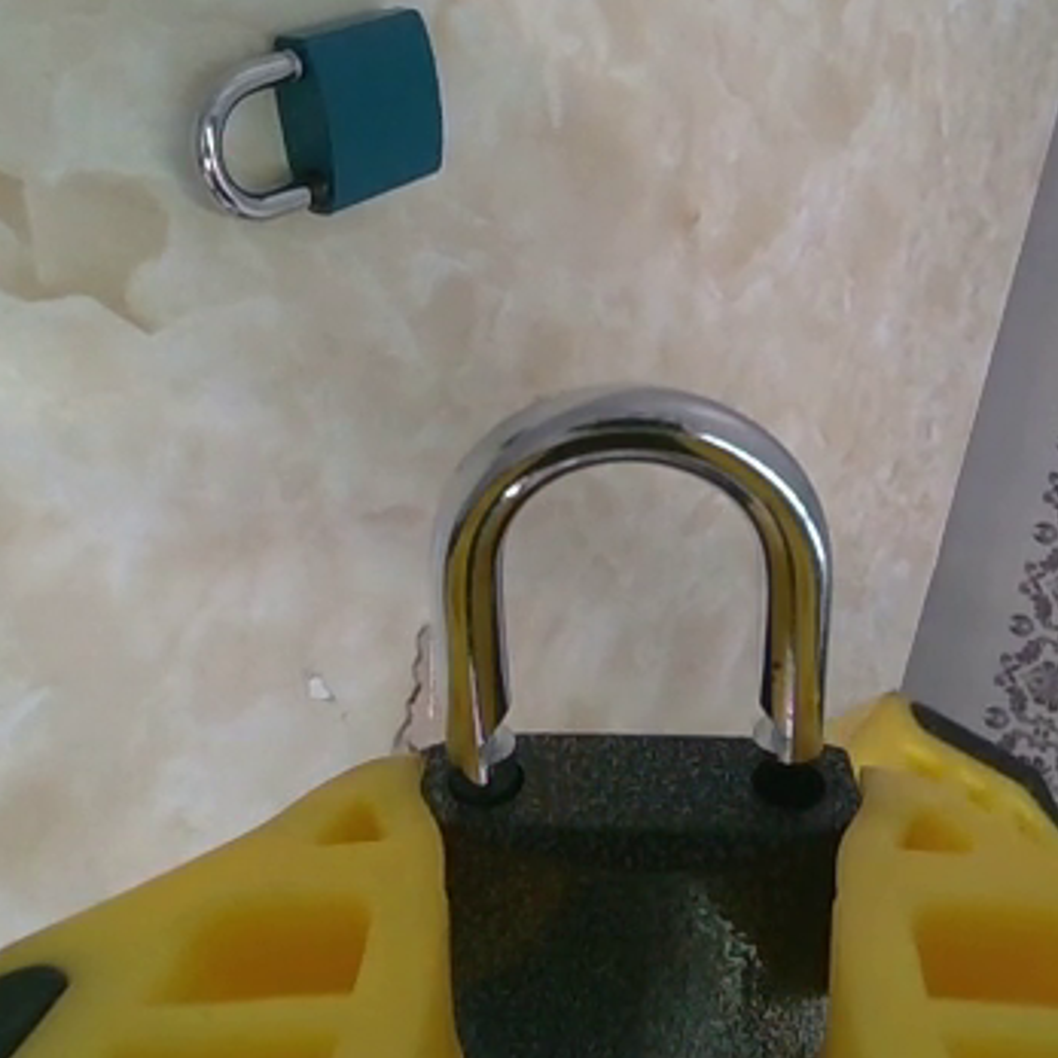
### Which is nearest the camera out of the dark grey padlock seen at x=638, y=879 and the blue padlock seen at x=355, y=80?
the dark grey padlock

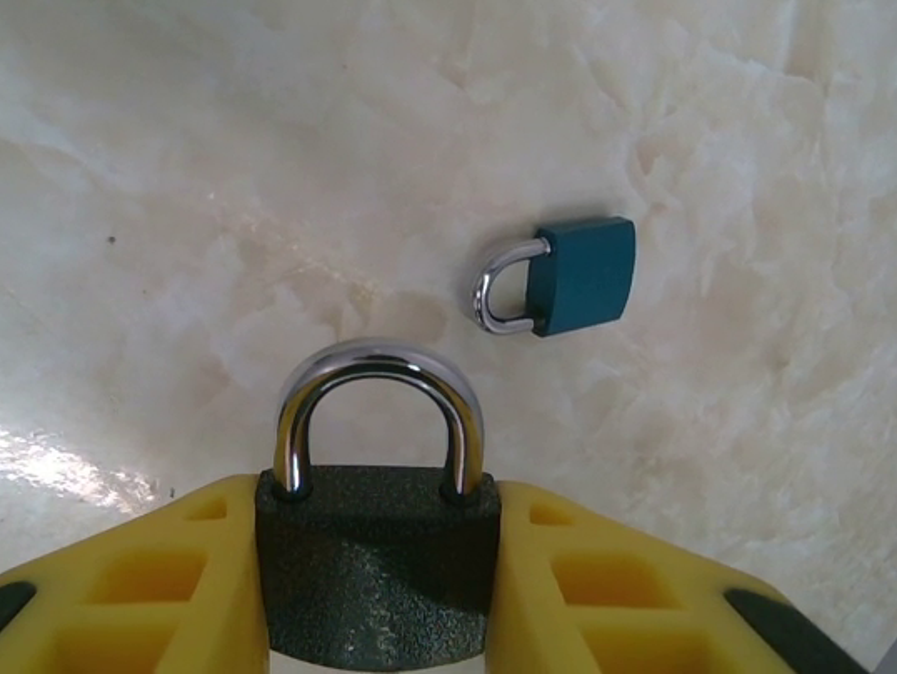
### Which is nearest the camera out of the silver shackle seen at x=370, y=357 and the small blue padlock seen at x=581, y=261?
the silver shackle

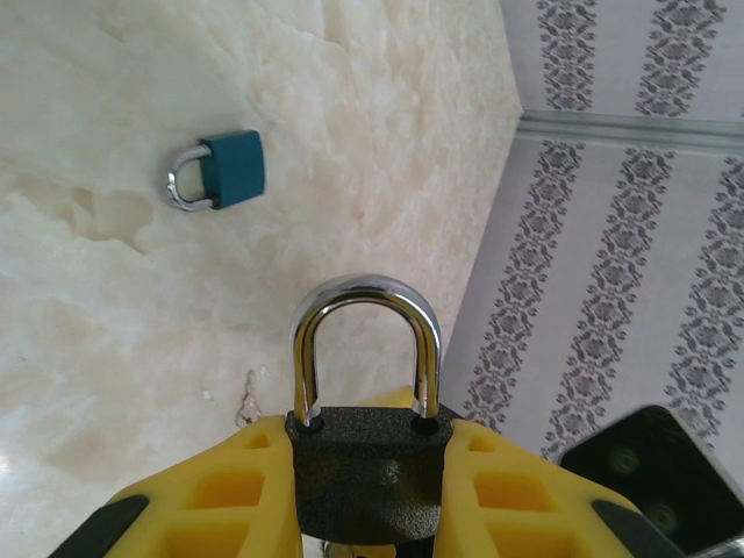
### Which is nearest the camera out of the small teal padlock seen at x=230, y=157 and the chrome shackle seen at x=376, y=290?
the chrome shackle

